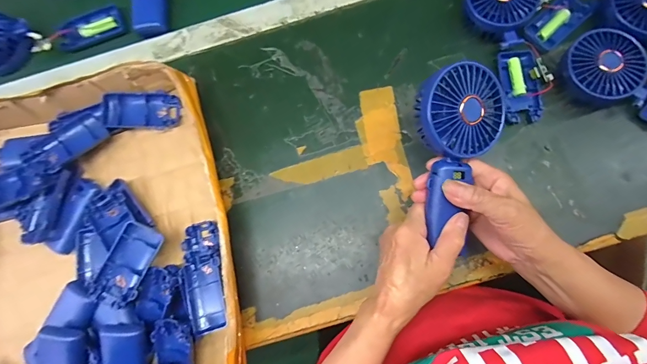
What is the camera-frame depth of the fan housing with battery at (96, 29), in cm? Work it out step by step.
Opposite edges: (59, 44), (124, 20)
Actual span parallel to the image plane ≈ 10.1 cm
Span in the image = √((124 − 59)² + (44 − 20)²) = 69 px
Focal length ≈ 330 px
Depth = focal length × actual span ÷ span in the image = 330 × 10.1 ÷ 69 = 48.3 cm
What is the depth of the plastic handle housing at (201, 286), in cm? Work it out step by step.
Opposite edges: (198, 222), (208, 333)
Actual span parallel to the image plane ≈ 13.1 cm
Span in the image = √((208 − 198)² + (333 − 222)²) = 111 px
Depth = focal length × actual span ÷ span in the image = 330 × 13.1 ÷ 111 = 38.9 cm
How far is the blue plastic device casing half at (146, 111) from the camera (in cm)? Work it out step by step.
Opposite edges: (102, 111), (181, 110)
Actual span parallel to the image plane ≈ 10.3 cm
Span in the image = √((181 − 102)² + (111 − 110)²) = 79 px
Depth = focal length × actual span ÷ span in the image = 330 × 10.3 ÷ 79 = 43.0 cm
